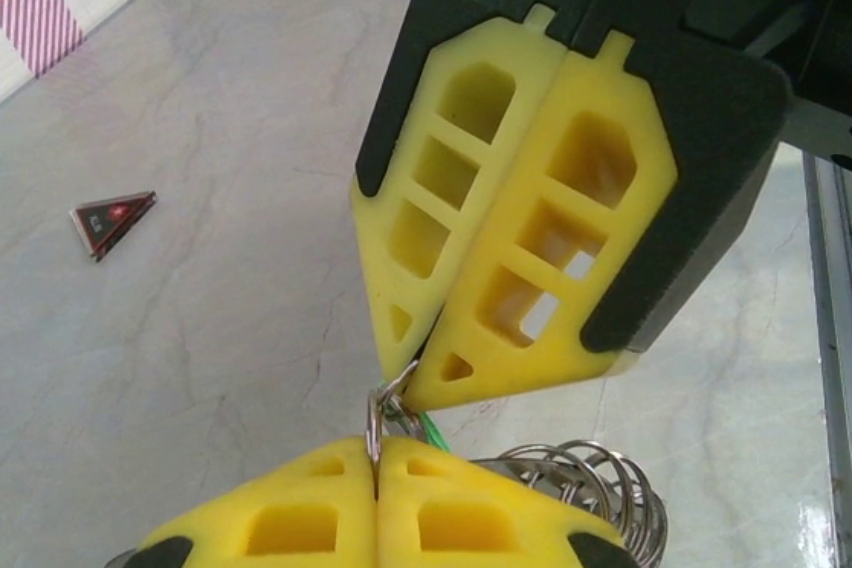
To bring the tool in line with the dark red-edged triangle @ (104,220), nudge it left.
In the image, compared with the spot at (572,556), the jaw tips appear higher.
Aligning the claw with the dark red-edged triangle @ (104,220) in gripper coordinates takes 8 in to the left and 4 in down.
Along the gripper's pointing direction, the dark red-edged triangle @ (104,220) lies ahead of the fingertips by 13 in.
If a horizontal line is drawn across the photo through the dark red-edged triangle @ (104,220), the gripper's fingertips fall below it.
